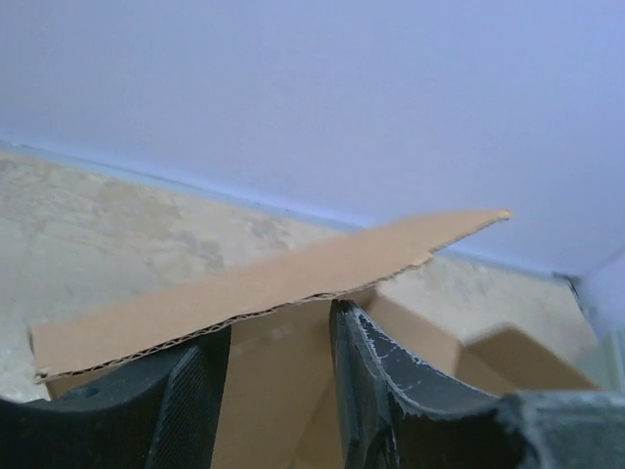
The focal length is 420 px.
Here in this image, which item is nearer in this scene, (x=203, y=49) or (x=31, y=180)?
(x=203, y=49)

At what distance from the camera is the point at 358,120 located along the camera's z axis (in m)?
0.57

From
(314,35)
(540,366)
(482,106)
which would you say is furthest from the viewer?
(482,106)

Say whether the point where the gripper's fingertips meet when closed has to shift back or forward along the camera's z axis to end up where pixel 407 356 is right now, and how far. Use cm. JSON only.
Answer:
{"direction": "back", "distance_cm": 5.0}

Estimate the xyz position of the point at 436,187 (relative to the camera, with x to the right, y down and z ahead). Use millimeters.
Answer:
(195, -75, 666)

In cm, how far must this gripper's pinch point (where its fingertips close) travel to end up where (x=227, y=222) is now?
47.0

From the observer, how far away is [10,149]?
547 mm

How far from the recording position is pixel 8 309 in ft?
1.39

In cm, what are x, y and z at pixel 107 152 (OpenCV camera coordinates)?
(-29.2, -11.6, 59.3)

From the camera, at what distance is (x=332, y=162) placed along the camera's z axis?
0.62 m

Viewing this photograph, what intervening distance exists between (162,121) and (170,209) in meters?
0.12

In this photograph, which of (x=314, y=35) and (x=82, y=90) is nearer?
(x=314, y=35)

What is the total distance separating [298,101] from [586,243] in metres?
0.61

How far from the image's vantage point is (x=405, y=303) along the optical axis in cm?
62.8

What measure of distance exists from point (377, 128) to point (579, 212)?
0.41 metres

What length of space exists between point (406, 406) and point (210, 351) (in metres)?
0.07

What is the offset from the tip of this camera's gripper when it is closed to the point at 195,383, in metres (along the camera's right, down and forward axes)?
(-0.019, 0.010, -0.049)

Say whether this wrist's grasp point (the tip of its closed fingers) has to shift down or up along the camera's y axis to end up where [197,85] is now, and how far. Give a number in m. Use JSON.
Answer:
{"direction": "up", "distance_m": 0.214}

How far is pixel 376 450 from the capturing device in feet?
0.29

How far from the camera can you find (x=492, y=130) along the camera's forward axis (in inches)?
23.27

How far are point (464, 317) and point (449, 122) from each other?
0.971 feet

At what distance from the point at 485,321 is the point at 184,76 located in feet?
1.86

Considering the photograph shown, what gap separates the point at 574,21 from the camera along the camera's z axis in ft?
1.59

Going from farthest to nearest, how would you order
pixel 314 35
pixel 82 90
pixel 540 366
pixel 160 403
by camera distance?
pixel 82 90, pixel 314 35, pixel 540 366, pixel 160 403

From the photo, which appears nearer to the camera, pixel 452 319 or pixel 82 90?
pixel 82 90

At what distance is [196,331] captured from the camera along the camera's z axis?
107 mm

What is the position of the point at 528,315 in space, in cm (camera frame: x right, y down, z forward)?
(36.9, 13.8, 71.4)
